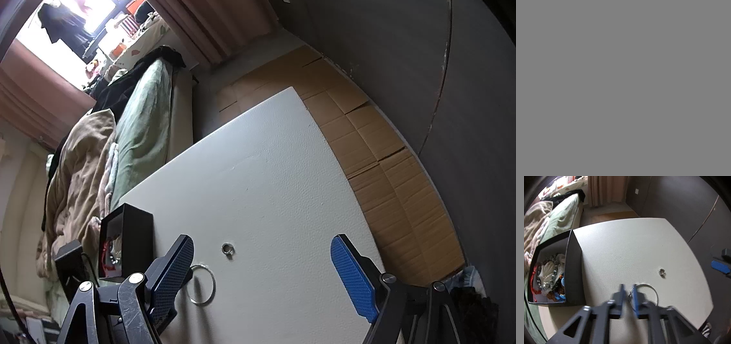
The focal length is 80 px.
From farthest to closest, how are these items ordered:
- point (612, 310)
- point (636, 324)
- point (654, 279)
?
point (654, 279), point (636, 324), point (612, 310)

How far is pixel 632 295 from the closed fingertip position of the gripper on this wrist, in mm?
17

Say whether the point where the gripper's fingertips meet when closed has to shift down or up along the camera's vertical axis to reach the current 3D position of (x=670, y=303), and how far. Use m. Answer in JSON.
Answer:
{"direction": "down", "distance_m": 0.034}

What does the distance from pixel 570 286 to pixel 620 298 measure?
0.205 ft

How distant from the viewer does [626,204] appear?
1193 millimetres

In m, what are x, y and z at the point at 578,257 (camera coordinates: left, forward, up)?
(0.089, 0.122, 0.015)

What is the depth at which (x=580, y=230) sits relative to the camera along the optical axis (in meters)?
0.175

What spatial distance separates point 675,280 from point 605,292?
13.7 cm

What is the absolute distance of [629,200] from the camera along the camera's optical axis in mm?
1063

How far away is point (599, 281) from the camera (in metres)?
0.127

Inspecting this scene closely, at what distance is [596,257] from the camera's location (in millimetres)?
146

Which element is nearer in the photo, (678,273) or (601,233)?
(678,273)

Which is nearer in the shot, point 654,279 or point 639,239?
point 654,279

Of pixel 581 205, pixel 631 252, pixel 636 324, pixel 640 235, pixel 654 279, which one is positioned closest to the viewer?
pixel 636 324

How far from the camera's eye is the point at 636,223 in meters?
0.205

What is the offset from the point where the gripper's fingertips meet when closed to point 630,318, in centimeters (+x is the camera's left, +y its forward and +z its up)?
(-0.4, -2.6, -4.7)

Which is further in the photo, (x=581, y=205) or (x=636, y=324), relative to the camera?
(x=581, y=205)

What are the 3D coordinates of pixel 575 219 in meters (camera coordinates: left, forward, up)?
(0.488, 0.530, 0.428)

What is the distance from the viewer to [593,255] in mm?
147

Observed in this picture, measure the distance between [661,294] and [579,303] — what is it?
133 mm

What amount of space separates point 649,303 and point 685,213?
25.87 inches

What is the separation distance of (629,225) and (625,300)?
7.34 inches

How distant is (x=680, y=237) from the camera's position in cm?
20.3

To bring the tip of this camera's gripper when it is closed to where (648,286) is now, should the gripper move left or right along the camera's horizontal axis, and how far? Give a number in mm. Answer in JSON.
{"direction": "right", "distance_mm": 36}

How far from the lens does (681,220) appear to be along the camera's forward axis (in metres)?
0.443

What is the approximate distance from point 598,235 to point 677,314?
0.674 ft

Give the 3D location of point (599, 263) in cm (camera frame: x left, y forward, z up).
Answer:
(5.4, 14.1, 0.4)
